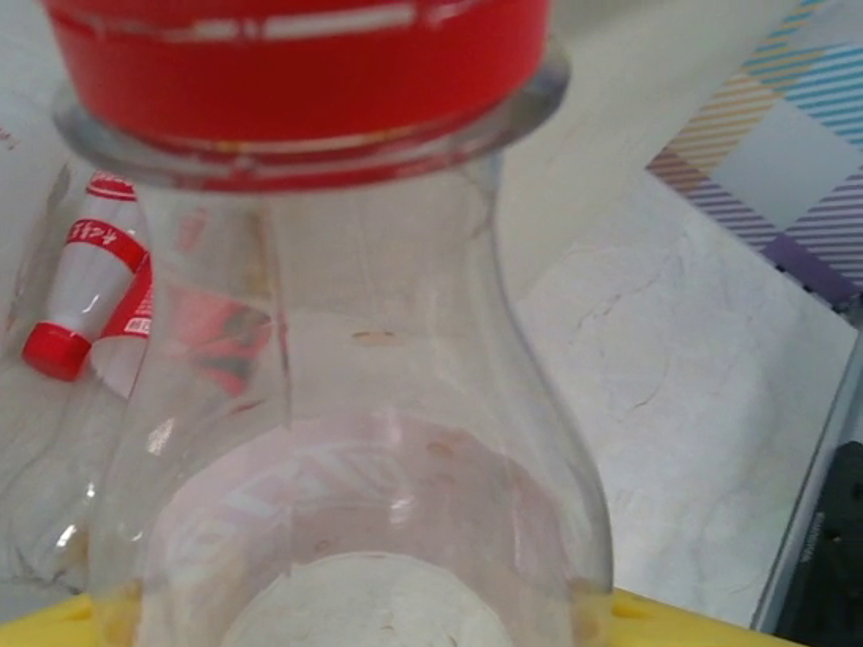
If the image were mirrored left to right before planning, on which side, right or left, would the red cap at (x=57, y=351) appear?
Right.
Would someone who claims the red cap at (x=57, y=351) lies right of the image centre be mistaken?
Yes.
